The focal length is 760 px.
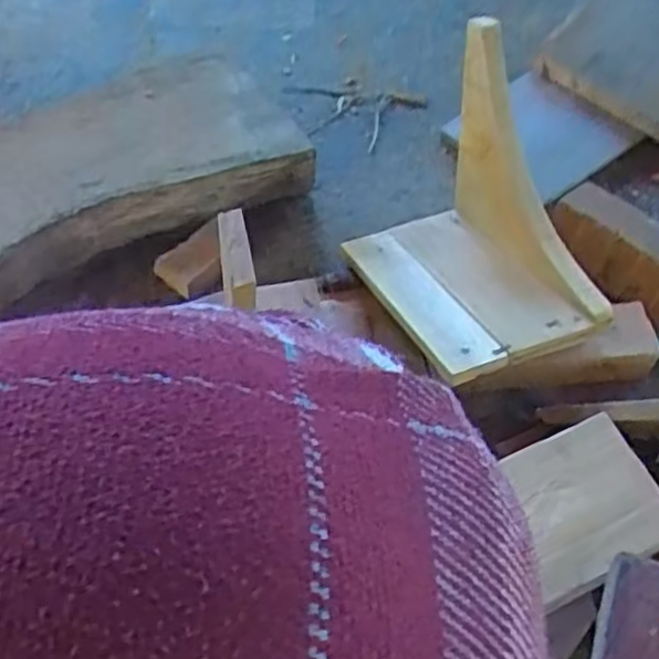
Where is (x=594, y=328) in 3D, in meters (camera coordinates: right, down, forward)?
(0.217, 0.000, 0.619)

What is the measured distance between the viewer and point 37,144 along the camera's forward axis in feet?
2.33

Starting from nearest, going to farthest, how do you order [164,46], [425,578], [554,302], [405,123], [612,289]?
[425,578] → [554,302] → [612,289] → [405,123] → [164,46]

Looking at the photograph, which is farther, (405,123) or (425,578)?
(405,123)

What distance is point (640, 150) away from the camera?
0.83m

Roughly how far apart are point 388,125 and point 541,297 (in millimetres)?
316

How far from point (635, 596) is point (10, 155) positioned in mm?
634

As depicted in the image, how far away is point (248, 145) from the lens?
723 millimetres

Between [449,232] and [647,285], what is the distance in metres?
0.18

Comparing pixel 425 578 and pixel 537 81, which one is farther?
pixel 537 81

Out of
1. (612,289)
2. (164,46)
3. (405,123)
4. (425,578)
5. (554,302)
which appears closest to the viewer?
(425,578)

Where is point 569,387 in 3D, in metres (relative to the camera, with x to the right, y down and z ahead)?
(0.210, 0.051, 0.659)

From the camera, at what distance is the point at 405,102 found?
87.4cm

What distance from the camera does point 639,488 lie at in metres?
0.54

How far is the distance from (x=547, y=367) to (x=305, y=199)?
30.9 cm

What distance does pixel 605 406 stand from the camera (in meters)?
0.59

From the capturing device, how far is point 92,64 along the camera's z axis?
0.91 metres

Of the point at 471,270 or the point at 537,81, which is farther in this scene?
the point at 537,81

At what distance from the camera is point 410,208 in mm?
792

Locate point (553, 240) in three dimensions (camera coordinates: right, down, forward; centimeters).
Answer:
(19.3, -7.6, 65.2)

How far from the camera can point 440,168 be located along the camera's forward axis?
80.4cm

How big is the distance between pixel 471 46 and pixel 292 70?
0.30m

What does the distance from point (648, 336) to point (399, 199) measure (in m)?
0.28
